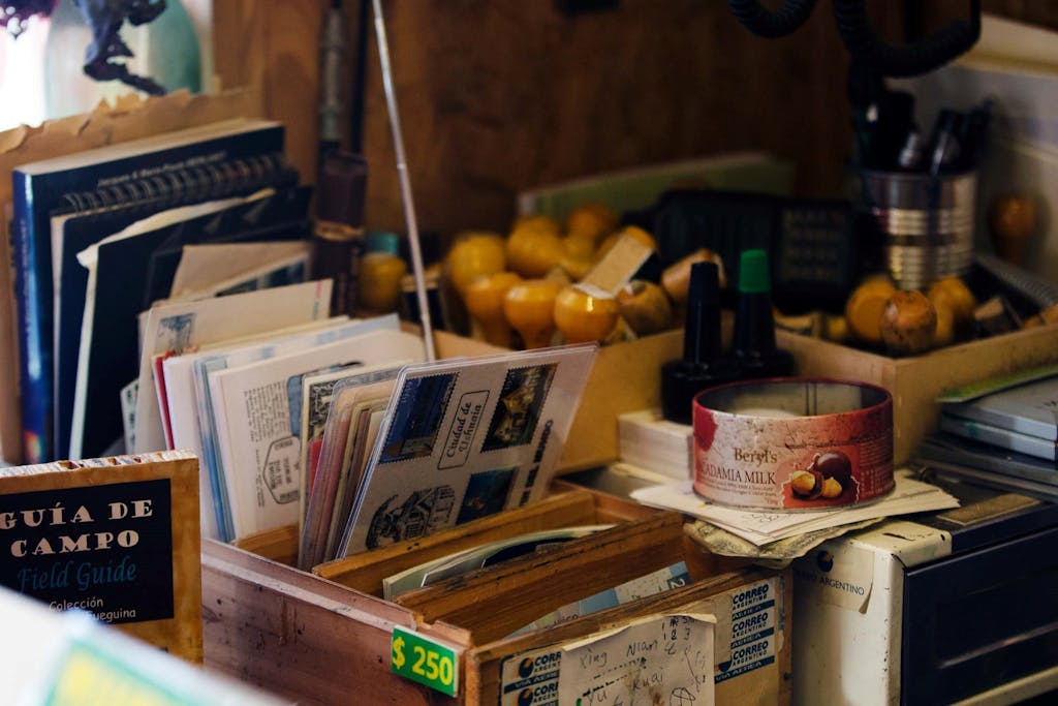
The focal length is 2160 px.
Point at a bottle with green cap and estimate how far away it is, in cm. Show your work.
Location: (756, 321)
Opposite edges: (749, 250), (763, 377)
Size in the image = sqrt((763 - 749)**2 + (377 - 250)**2) = 128 px
Real size ~ 7.3 cm
Depth = focal length * real size / size in the image = 2160 * 7.3 / 128 = 123.2 cm
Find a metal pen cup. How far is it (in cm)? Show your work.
Location: (920, 222)
Opposite edges: (862, 171), (969, 269)
Size in the image = sqrt((969 - 862)**2 + (269 - 171)**2) = 145 px
Real size ~ 9.1 cm
Depth = focal length * real size / size in the image = 2160 * 9.1 / 145 = 135.6 cm
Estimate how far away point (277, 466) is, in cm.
119.7
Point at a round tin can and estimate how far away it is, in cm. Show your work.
Location: (792, 443)
Opposite edges: (695, 446), (892, 441)
Size in the image = sqrt((892 - 695)**2 + (446 - 441)**2) = 197 px
Real size ~ 10.4 cm
Depth = focal length * real size / size in the image = 2160 * 10.4 / 197 = 114.0 cm
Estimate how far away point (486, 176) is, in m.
1.501
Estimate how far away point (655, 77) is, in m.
1.608
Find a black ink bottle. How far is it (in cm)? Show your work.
Location: (697, 348)
Opposite edges: (682, 423), (714, 264)
Size in the image = sqrt((714 - 682)**2 + (423 - 264)**2) = 162 px
Real size ~ 9.3 cm
Depth = focal length * real size / size in the image = 2160 * 9.3 / 162 = 124.0 cm
